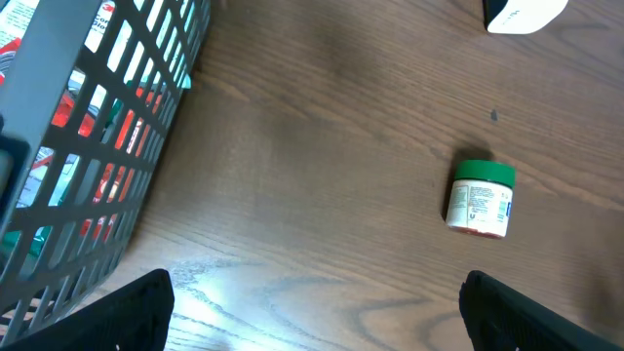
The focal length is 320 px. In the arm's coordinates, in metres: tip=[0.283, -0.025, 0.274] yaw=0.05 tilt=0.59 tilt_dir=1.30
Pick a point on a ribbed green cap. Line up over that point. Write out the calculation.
Ribbed green cap: pixel (488, 171)
Where the gripper would land: (263, 229)
Offset right in the image ≈ 0.251 m
Offset up in the image ≈ 0.069 m
Image right, in the arm's axes = (cos(yaw), sin(yaw)) = (cos(0.05), sin(0.05)) = (0.999, 0.050)
Image up, in the arm's axes = (-sin(yaw), cos(yaw)) = (-0.050, 0.999)
Move = offset right · image right + offset up · image up = 0.251 · (0.999, 0.050) + 0.069 · (-0.050, 0.999) = (0.247, 0.081) m
Goal = tip + move = (0.283, -0.025) + (0.247, 0.081) = (0.530, 0.056) m
Distance to move = √(0.247² + 0.081²) = 0.260 m
Lined up to begin with (within 0.02 m)? 0.260 ≥ 0.02, so no
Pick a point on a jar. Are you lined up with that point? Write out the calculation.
Jar: pixel (482, 193)
Where the gripper would land: (263, 229)
Offset right in the image ≈ 0.242 m
Offset up in the image ≈ 0.043 m
Image right, in the arm's axes = (cos(yaw), sin(yaw)) = (cos(0.05), sin(0.05)) = (0.999, 0.050)
Image up, in the arm's axes = (-sin(yaw), cos(yaw)) = (-0.050, 0.999)
Move = offset right · image right + offset up · image up = 0.242 · (0.999, 0.050) + 0.043 · (-0.050, 0.999) = (0.240, 0.055) m
Goal = tip + move = (0.283, -0.025) + (0.240, 0.055) = (0.523, 0.030) m
Distance to move = √(0.240² + 0.055²) = 0.246 m
Lined up (within 0.02 m)? 0.246 ≥ 0.02, so no
